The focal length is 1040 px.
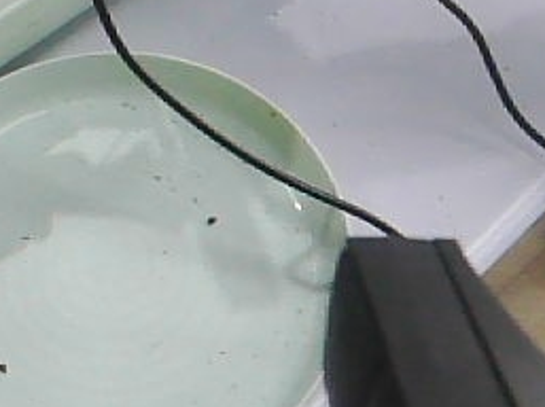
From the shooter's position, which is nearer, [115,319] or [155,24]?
[115,319]

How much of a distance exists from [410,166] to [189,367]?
0.131 metres

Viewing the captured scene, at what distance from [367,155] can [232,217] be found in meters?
0.068

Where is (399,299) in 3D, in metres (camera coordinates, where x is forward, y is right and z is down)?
(0.104, 0.012, 0.009)

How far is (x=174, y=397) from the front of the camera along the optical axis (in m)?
0.390

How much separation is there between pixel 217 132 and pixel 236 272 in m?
0.059

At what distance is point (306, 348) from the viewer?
0.401 metres

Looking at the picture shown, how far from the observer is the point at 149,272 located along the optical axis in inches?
16.25

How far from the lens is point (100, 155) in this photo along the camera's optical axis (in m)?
0.437

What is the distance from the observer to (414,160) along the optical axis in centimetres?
45.4

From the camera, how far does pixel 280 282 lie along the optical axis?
0.414 metres

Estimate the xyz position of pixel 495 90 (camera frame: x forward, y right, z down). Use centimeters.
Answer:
(47.5, 9.9, -5.1)

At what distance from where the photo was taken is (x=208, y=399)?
39.1 cm

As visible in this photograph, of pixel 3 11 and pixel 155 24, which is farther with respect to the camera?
pixel 155 24

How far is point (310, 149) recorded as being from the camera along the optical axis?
0.427 m

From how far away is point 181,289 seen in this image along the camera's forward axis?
410 mm

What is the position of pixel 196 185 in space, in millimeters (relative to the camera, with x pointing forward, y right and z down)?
(434, -32, -7)

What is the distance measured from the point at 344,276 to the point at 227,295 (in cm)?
29.9

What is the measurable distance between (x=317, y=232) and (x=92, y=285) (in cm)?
9.2

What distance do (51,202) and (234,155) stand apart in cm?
7.9
